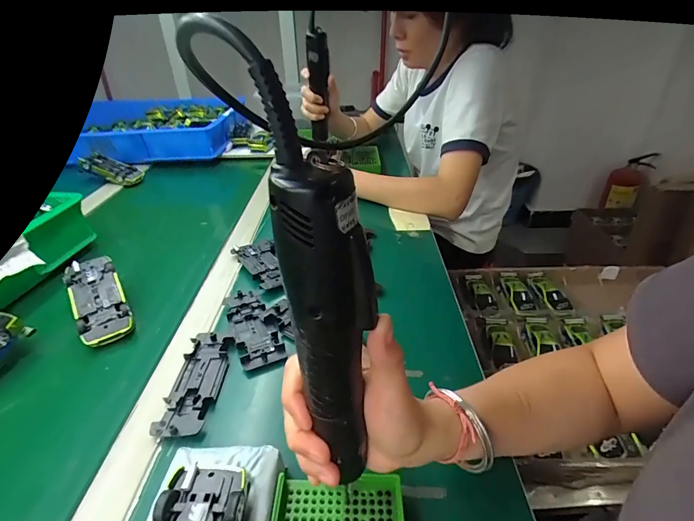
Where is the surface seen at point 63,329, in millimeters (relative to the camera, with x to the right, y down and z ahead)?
(-324, 78, 421)

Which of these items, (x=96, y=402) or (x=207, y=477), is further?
(x=96, y=402)

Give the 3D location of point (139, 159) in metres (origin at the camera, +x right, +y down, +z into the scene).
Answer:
(-0.527, -0.256, 0.935)

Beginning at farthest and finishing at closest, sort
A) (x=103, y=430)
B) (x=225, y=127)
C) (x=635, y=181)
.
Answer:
(x=635, y=181) > (x=225, y=127) > (x=103, y=430)

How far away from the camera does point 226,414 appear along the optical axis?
358mm

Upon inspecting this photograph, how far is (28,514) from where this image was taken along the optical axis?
0.303m

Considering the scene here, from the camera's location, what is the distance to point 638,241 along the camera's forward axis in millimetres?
1005

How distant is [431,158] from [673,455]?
727 millimetres

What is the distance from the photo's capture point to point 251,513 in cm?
25.2

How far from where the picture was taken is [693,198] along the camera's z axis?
922mm

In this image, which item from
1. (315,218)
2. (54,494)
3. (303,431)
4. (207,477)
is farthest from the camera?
(54,494)

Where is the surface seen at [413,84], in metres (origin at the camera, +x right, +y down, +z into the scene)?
(0.175, -0.461, 0.965)

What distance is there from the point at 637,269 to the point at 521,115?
17.45 inches

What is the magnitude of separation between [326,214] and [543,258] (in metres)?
1.676

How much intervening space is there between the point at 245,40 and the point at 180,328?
38.0 centimetres

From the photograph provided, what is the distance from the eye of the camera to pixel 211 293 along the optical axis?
1.584 feet

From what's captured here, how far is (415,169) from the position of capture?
0.946 meters

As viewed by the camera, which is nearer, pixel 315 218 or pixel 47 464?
pixel 315 218

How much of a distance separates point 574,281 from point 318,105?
0.684 metres

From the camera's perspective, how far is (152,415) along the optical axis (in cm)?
33.7

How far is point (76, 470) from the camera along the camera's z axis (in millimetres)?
328

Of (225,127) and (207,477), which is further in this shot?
(225,127)

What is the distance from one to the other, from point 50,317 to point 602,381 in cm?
57.3
